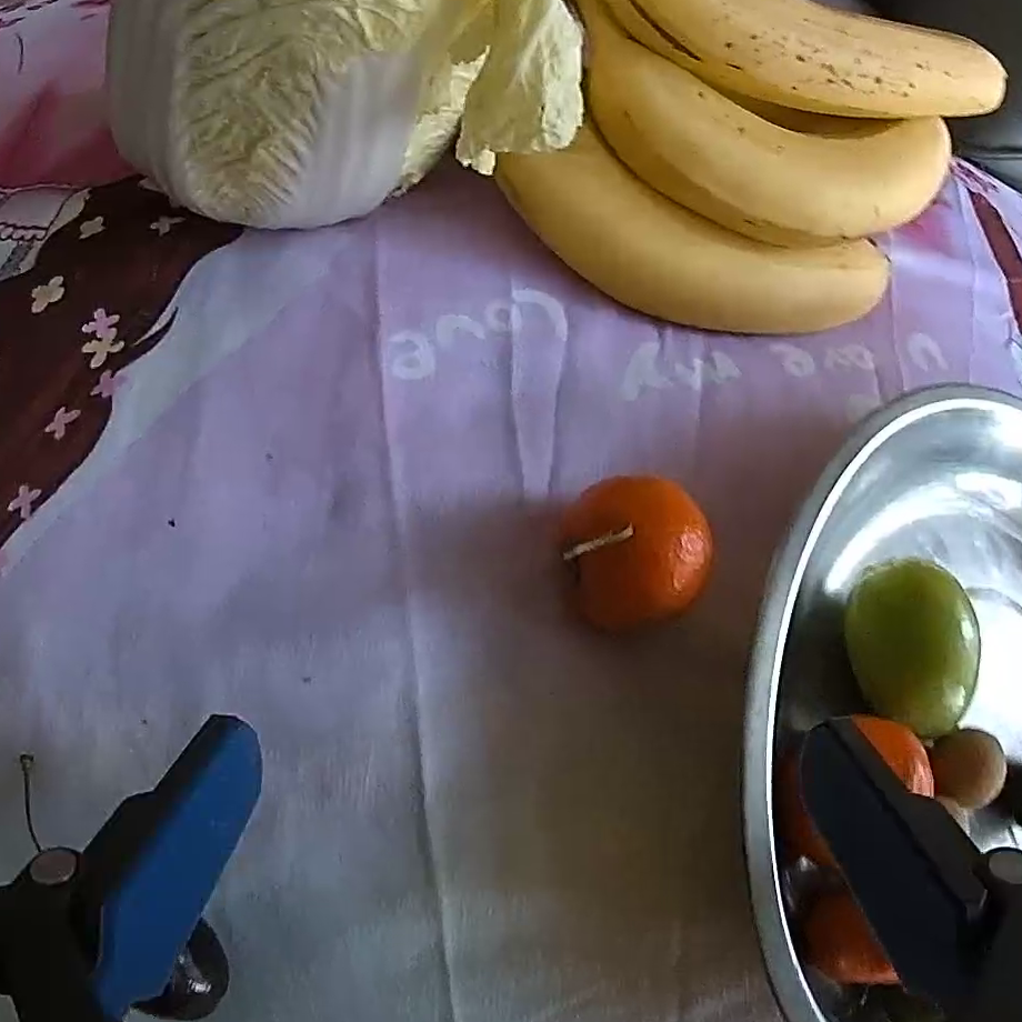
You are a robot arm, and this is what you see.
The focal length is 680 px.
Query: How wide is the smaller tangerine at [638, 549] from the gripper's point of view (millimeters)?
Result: 34 millimeters
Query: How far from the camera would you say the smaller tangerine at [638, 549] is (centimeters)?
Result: 14.8 centimeters
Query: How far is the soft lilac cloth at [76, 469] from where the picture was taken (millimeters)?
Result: 152 millimeters
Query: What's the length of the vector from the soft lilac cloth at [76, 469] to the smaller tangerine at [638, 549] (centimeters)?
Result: 14.6 centimeters
